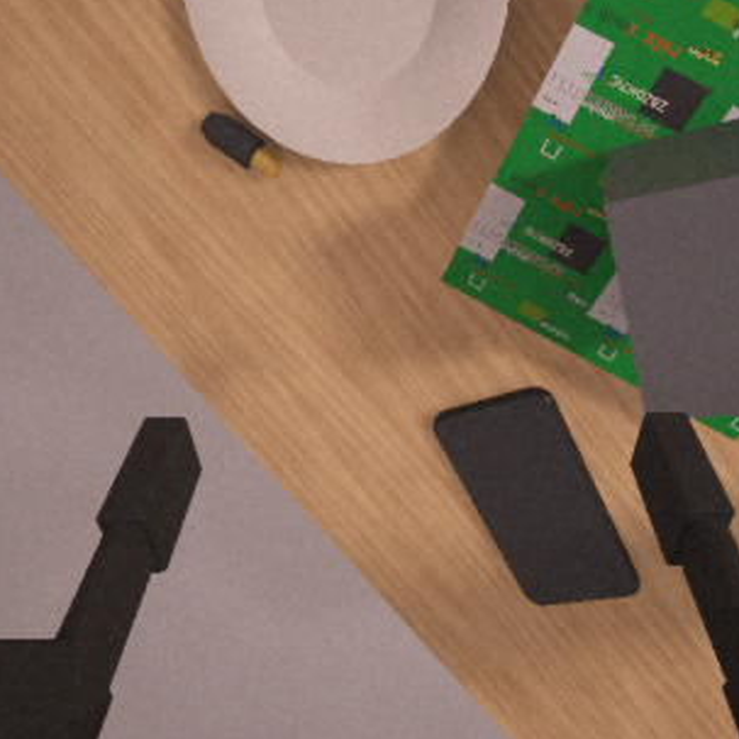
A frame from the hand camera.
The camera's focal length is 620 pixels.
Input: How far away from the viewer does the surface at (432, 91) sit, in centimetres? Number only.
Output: 25.1
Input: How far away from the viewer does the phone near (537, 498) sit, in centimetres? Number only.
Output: 34.8
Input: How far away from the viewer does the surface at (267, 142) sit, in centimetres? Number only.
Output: 30.3
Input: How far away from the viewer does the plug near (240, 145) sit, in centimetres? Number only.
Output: 29.2
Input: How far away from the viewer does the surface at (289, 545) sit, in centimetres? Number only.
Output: 164.9
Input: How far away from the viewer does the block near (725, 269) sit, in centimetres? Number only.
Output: 16.1
